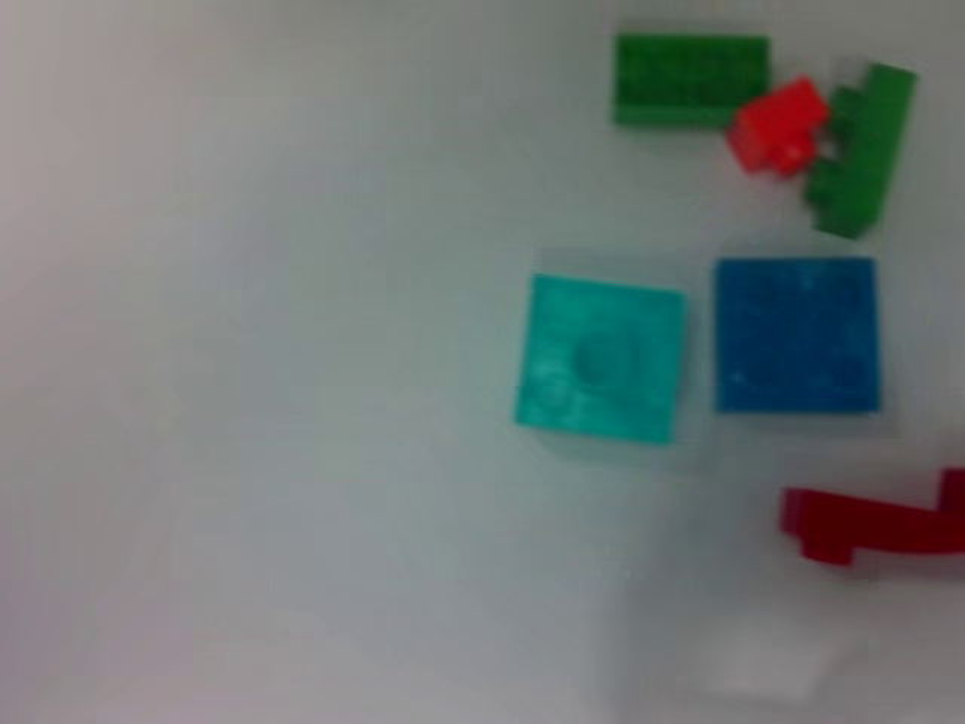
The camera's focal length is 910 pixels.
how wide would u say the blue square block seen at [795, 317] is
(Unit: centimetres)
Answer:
about 3.1 cm
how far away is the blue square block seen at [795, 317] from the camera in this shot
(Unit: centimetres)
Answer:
about 18.5 cm
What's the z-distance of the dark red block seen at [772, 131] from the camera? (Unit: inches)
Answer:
about 7.2 in
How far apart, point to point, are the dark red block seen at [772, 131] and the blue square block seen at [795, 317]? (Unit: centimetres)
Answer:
about 3.7 cm
